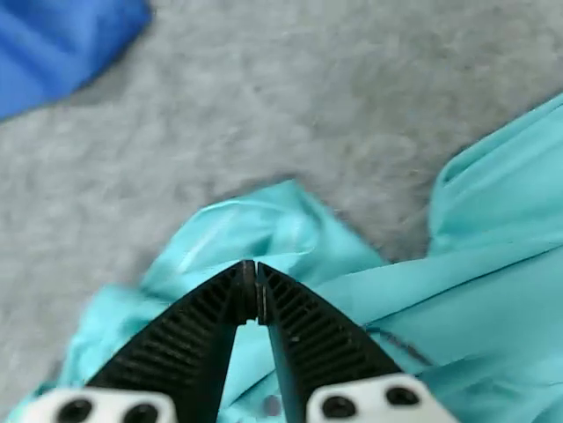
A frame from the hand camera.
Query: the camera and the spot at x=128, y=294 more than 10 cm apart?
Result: yes
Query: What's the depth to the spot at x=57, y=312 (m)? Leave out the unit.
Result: 0.215
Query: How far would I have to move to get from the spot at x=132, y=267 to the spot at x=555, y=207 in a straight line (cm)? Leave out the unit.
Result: 21.6
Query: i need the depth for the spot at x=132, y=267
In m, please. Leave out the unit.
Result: 0.212
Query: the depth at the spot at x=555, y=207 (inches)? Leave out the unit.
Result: 7.8
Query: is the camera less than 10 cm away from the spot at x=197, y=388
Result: yes
